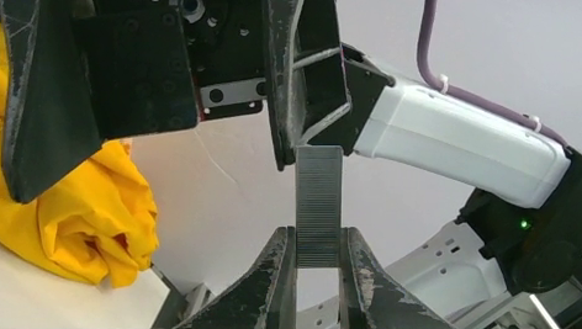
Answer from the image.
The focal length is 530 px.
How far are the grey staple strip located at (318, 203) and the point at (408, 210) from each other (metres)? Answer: 0.647 metres
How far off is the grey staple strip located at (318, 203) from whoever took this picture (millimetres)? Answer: 142 millimetres
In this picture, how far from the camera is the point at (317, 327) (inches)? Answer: 18.2 inches
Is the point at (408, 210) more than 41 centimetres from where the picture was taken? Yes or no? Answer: yes
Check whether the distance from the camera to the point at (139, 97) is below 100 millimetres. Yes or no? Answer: no
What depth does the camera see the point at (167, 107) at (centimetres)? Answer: 22.1 centimetres
